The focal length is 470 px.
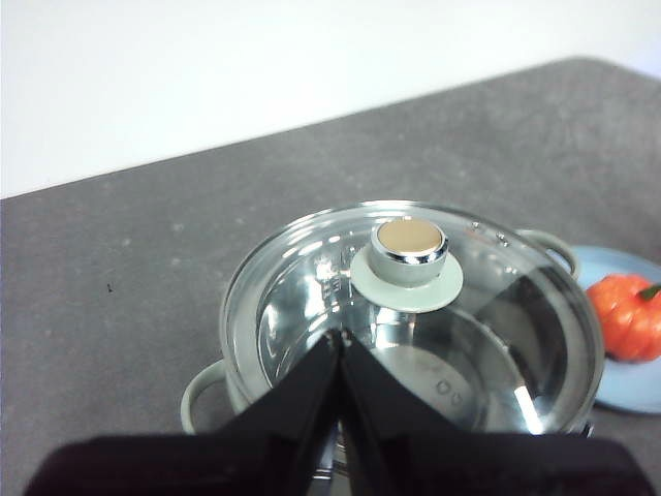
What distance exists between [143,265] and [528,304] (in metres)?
0.436

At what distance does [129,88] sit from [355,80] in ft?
1.211

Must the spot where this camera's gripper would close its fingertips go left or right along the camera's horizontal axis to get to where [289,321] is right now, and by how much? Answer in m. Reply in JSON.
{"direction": "left", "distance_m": 0.035}

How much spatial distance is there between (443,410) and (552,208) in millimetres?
422

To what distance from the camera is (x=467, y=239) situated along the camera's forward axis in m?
0.355

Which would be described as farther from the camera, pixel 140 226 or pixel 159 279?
pixel 140 226

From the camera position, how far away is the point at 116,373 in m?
0.441

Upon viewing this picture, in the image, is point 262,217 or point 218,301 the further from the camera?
point 262,217

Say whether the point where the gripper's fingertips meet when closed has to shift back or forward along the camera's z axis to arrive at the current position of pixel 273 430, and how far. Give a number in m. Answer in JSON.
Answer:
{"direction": "back", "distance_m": 0.054}

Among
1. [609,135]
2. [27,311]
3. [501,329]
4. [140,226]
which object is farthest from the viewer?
[609,135]

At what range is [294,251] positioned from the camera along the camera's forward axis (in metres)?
0.364

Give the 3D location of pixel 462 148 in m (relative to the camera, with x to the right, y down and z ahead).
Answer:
(0.195, -0.158, 0.741)

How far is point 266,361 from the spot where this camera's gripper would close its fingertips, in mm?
180

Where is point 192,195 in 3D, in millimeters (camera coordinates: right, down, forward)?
(-209, -76, 672)

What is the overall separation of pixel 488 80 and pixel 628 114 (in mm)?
265

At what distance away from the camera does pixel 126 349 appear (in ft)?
1.519

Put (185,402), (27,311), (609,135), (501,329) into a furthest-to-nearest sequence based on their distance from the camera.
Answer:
(609,135) → (27,311) → (501,329) → (185,402)

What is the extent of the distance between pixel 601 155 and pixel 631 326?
0.402 metres

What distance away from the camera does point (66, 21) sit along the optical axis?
22.99 inches

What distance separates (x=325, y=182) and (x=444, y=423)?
24.32 inches

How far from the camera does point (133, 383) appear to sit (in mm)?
432

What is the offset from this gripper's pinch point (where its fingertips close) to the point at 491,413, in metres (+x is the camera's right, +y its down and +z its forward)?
(0.091, 0.071, 0.146)

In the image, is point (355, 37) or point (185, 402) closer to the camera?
point (185, 402)

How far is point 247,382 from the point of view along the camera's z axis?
0.270m

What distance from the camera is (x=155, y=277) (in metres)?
0.545

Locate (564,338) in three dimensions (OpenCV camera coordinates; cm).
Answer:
(14.2, 5.6, 29.5)

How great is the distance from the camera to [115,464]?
2.09 inches
